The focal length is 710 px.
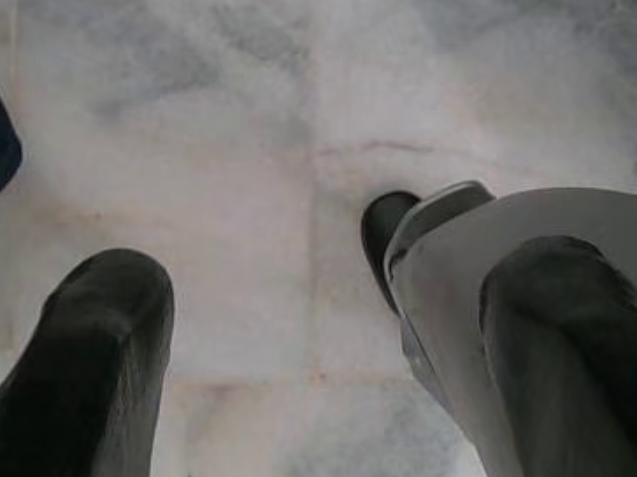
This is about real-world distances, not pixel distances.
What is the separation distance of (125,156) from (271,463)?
299 mm

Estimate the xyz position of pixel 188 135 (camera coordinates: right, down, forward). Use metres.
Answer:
(-0.112, -0.088, 0.607)

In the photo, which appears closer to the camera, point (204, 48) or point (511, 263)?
point (511, 263)

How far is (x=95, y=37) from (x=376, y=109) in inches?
9.90

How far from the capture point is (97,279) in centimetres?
8.6

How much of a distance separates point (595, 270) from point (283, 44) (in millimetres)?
546

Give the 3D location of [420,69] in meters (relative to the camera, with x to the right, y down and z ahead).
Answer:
(0.086, -0.142, 0.605)

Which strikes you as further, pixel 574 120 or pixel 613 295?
pixel 574 120

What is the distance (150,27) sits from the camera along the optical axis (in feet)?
1.984

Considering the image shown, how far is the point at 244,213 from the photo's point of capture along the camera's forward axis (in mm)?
610

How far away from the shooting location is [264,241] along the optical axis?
610mm

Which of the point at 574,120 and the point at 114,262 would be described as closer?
the point at 114,262

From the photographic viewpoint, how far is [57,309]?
0.256ft

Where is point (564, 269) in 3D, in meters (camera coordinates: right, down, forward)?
(0.031, 0.004, 0.091)

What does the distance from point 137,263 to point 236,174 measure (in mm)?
519

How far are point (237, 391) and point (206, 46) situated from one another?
0.991 feet

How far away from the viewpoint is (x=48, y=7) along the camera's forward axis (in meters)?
0.605

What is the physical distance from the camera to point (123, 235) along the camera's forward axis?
611 mm

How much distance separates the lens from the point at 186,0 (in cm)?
60.4

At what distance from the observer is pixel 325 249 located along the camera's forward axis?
61.0cm

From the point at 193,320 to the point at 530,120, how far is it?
335 mm
